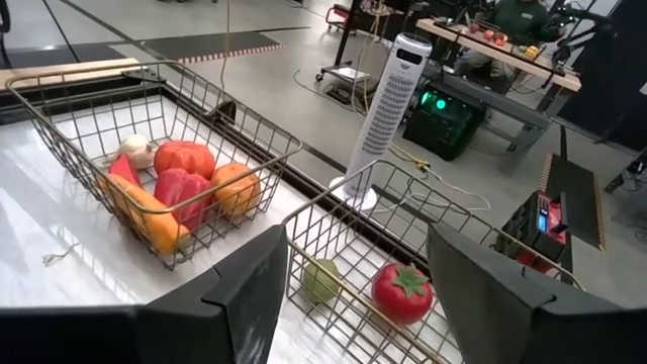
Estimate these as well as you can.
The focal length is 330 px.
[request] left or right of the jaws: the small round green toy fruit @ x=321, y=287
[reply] Left
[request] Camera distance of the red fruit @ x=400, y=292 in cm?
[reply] 37.5 cm
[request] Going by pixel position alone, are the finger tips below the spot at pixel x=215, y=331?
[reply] No
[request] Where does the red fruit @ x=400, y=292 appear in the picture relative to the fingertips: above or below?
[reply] Below
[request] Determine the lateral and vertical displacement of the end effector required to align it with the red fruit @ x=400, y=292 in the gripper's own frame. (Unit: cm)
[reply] Right: 7.4 cm; down: 19.3 cm
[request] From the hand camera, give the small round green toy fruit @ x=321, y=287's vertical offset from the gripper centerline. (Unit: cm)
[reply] Down: 19.4 cm
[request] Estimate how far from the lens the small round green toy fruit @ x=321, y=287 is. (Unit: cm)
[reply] 38.5 cm
